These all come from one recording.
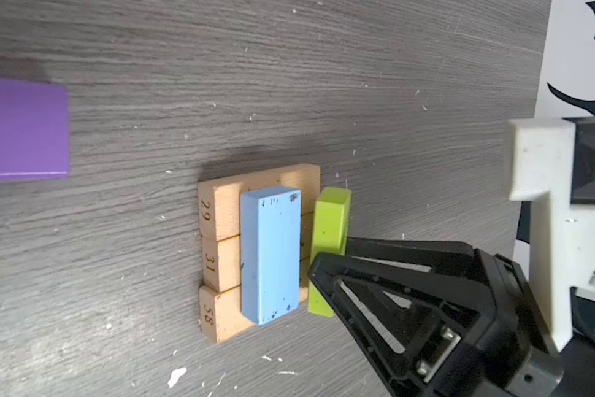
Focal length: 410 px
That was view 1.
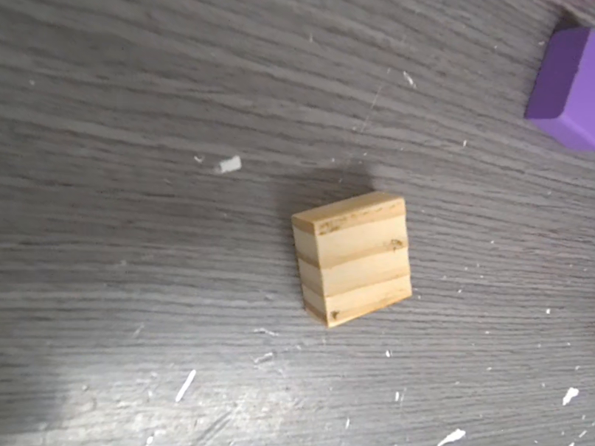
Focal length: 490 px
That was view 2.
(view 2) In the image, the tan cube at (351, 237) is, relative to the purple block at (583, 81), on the left.
